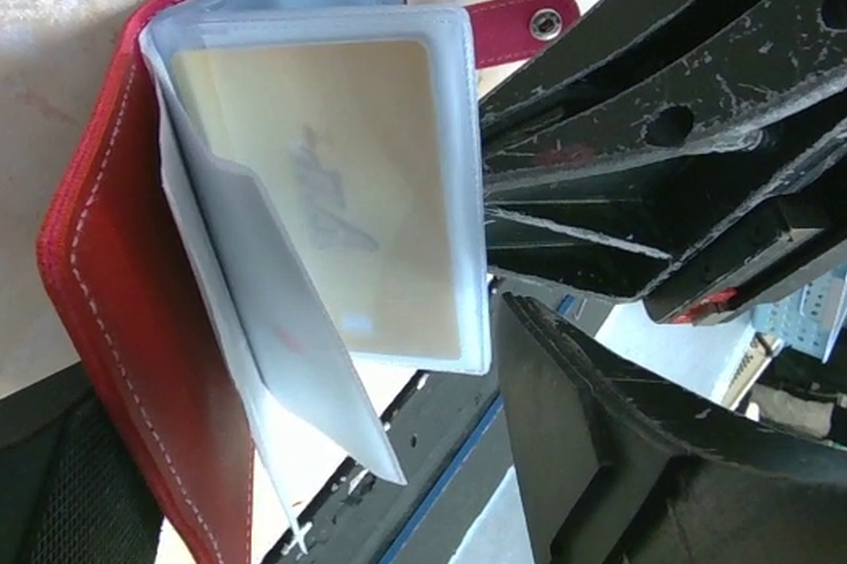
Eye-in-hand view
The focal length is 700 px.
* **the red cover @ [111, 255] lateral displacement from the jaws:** 3.5 cm to the left
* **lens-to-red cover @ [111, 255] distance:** 10.1 cm
